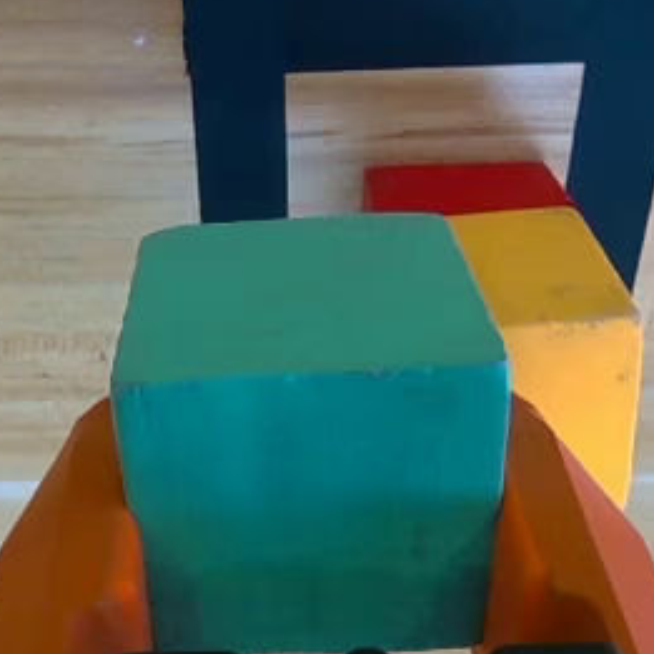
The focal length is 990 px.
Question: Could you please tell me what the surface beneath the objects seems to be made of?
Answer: It seems to be made of light-coloured wood.

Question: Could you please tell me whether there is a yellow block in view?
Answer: Yes, there is.

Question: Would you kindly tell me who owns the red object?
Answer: Sorry, I can't tell from the photo.

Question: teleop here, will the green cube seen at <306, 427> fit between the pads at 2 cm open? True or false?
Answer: False.

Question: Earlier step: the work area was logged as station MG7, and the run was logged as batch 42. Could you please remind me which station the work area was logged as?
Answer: The work area was logged as station MG7.

